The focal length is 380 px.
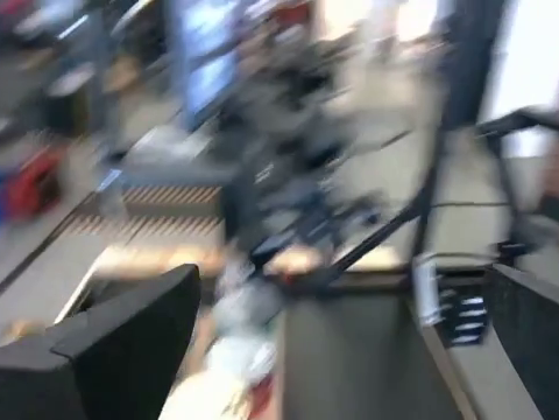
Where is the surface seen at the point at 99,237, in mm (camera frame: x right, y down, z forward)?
(-1173, 180, 2563)

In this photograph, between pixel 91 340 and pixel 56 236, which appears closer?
pixel 91 340

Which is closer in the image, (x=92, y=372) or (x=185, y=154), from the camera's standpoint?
(x=92, y=372)

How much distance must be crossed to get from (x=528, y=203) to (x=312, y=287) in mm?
542

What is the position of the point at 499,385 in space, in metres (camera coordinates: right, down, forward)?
(0.464, 0.371, 0.752)

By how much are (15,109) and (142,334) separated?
4446 mm

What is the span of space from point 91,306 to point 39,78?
3.63 metres

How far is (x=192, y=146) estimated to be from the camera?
1329mm

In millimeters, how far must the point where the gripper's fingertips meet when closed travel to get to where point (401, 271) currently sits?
891

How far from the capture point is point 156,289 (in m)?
0.09

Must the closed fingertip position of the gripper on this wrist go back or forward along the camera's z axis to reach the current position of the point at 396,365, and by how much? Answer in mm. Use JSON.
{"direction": "forward", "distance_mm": 579}

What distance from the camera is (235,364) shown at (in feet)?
1.42

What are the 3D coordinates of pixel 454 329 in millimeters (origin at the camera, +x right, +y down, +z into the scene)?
(436, 297, 898)

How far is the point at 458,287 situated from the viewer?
874 millimetres

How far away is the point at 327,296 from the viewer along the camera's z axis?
2.828 feet

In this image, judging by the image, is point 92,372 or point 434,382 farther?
point 434,382

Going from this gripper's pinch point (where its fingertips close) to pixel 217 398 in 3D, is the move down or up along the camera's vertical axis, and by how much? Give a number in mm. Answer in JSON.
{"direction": "down", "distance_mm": 167}

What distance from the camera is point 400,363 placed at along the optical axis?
0.69 m

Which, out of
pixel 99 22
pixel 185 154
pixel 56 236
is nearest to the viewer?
pixel 99 22

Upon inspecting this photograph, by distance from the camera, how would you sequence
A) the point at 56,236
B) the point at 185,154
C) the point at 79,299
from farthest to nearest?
the point at 56,236 → the point at 185,154 → the point at 79,299

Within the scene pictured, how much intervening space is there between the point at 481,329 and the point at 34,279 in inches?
90.00

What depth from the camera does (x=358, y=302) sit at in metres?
0.84

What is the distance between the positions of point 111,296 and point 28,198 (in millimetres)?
2371

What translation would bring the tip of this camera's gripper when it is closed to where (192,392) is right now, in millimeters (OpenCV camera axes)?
(-105, 163, 275)

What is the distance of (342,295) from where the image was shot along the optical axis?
0.87 m

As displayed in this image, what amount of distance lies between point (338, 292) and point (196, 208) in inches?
23.49

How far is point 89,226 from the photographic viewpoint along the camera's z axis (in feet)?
8.86
